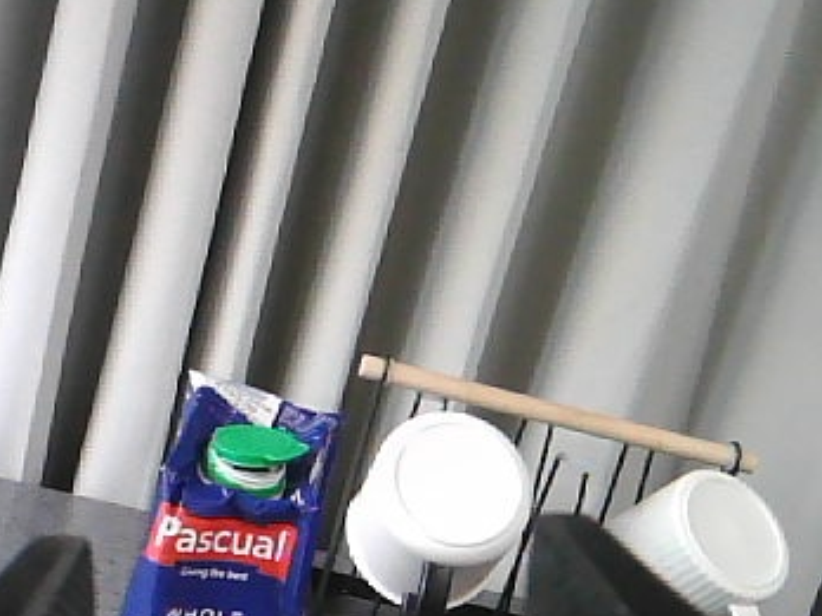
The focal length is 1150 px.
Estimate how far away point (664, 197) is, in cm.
81.4
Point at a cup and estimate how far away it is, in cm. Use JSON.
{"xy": [438, 513], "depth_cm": 61.1}
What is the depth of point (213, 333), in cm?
82.0
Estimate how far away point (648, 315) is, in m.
0.823
